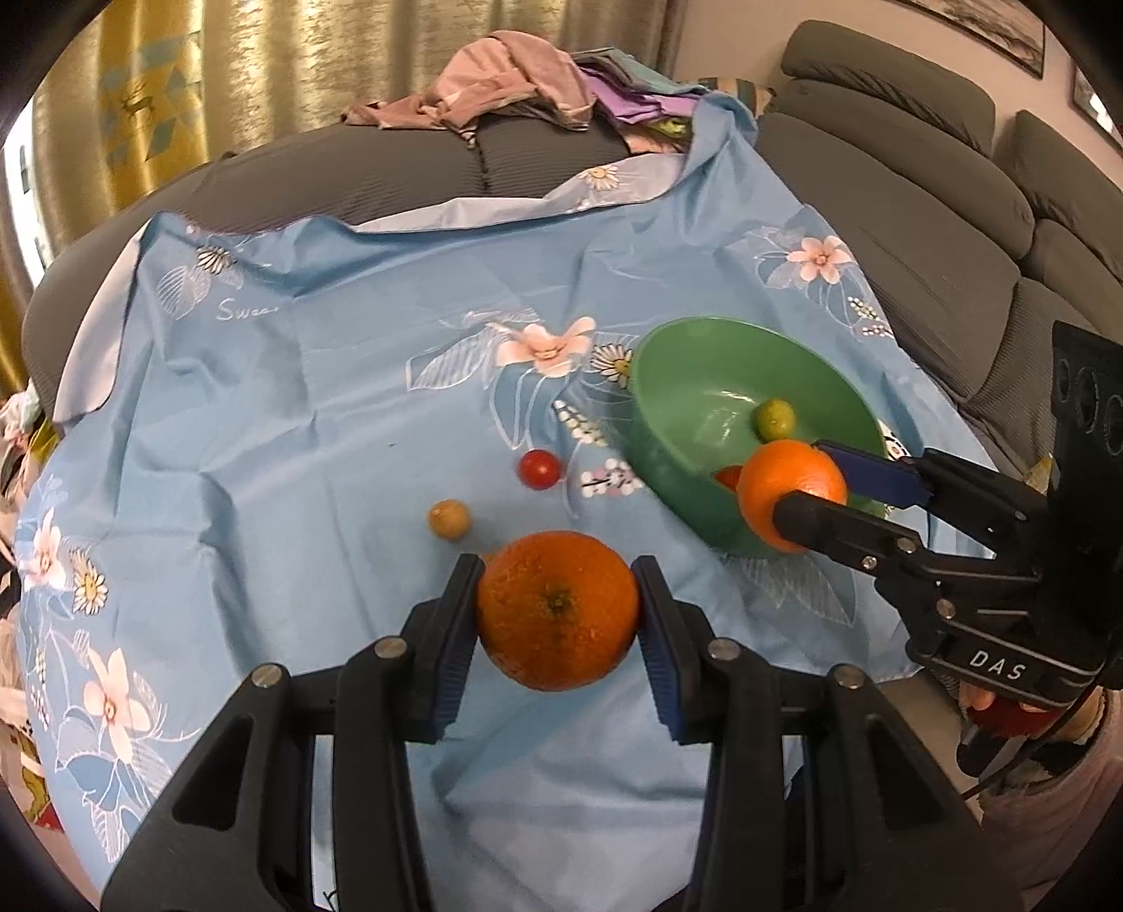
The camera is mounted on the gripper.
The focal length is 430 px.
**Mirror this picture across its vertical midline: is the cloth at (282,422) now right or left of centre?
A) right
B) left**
A

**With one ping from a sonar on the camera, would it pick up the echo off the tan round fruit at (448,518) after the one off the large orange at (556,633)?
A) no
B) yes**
B

